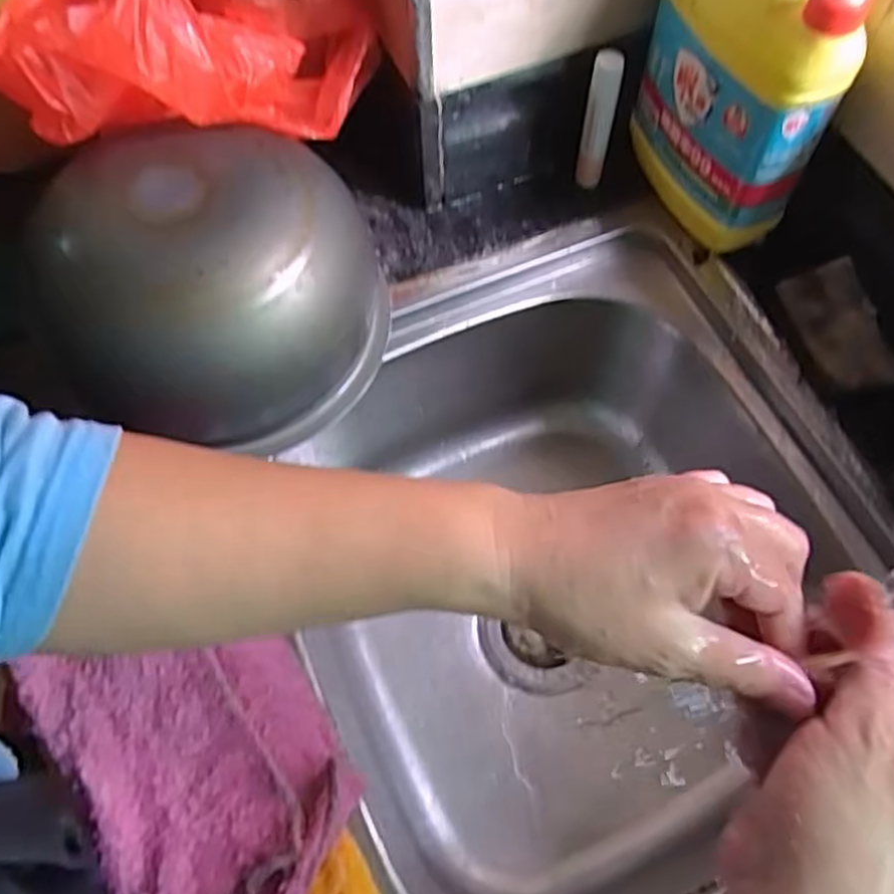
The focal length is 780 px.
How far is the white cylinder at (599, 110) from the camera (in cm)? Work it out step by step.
Endpoints: (613, 47), (584, 190)
Real size ≈ 11.2 cm
Apparent size = √((613 − 584)² + (190 − 47)²) = 146 px
Distance = focal length × real size ÷ apparent size = 780 × 11.2 ÷ 146 = 59.8 cm
